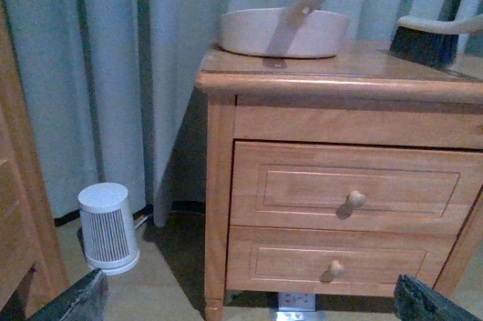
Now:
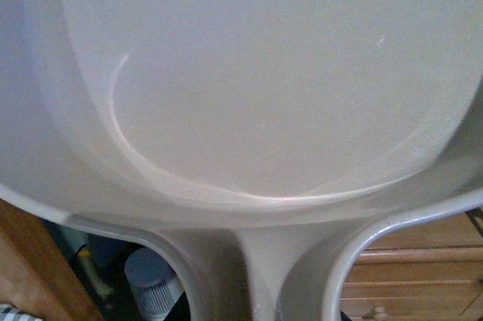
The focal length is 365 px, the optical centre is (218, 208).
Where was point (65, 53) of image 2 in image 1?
out of view
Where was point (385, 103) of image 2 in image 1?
out of view
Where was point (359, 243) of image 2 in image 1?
moved
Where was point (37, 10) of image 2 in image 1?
out of view
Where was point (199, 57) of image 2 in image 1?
out of view
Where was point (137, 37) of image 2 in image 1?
out of view
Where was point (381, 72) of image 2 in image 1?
out of view
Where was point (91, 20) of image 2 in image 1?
out of view
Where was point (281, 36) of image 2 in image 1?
out of view
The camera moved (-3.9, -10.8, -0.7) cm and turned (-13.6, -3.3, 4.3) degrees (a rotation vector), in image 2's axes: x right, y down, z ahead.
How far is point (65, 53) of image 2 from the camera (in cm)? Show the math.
Same point in image 1: out of view, so can't triangulate
Depth: about 17.5 cm
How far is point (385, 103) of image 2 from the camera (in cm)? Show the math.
Same point in image 1: out of view, so can't triangulate
Depth: about 15.0 cm
